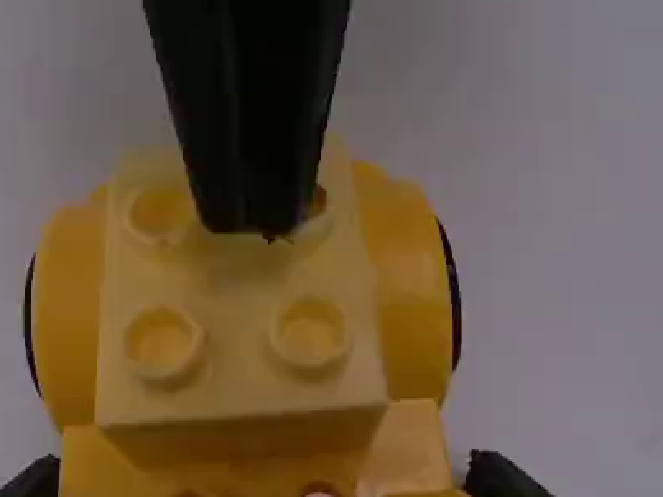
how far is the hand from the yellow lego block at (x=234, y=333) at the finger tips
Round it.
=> Approximately 3 cm
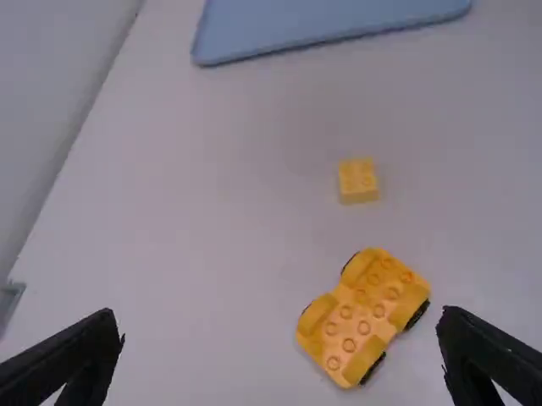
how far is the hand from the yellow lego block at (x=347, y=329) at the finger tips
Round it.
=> Approximately 15 cm
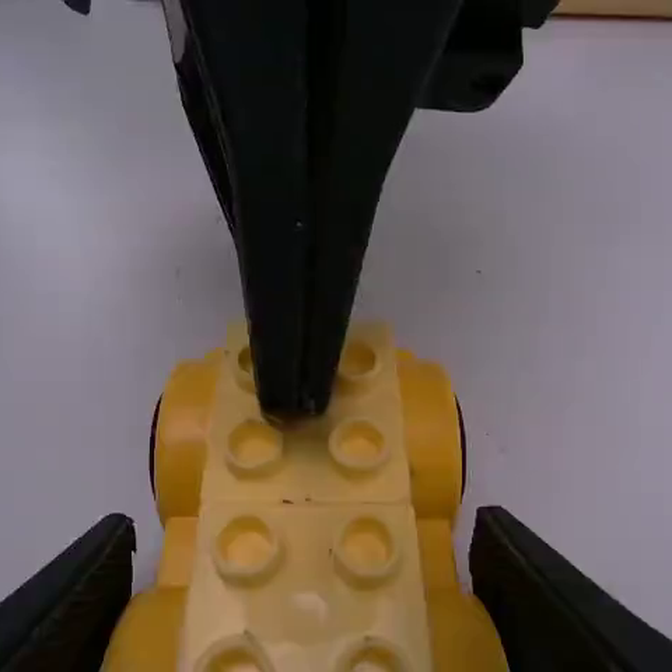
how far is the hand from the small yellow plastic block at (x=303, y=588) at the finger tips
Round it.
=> Approximately 2 cm
